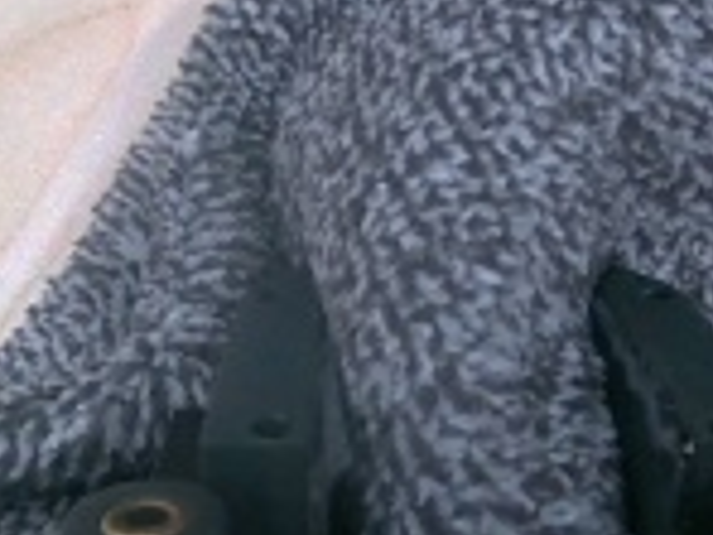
Is pixel (175, 161) out past 5 cm from the camera? Return JSON.
Answer:
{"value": true}
What is the depth value of pixel (98, 190)? Report lengths in cm. A rough figure will do. Return JSON.
Answer:
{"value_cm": 12}
Compared with pixel (214, 142), is pixel (392, 243) farther from the camera? Return JSON.
Answer:
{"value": false}
Would pixel (113, 253) be more than 20 cm from the camera in this shot? Return JSON.
Answer:
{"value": false}
Report the depth value at pixel (479, 441). Report lengths in cm. A rough figure will do. Return JSON.
Answer:
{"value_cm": 8}
depth of pixel (556, 132)
Report lengths in cm. A rough figure will do. Return JSON.
Answer:
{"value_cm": 9}
How far would I have to move to get from pixel (556, 132) to pixel (113, 253) in a straight line? Report lengths in cm. A rough figure will do. Return JSON.
Answer:
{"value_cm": 5}
